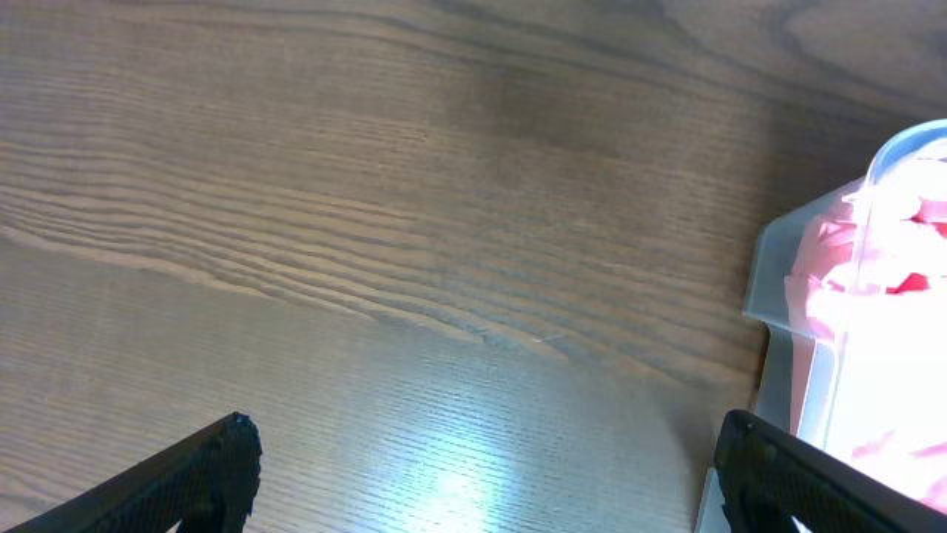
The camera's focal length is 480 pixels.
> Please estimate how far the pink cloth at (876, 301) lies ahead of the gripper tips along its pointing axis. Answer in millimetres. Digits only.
112
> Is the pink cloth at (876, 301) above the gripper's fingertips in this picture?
yes
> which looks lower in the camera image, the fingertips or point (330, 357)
the fingertips
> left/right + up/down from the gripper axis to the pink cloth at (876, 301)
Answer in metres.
right 0.18, down 0.03
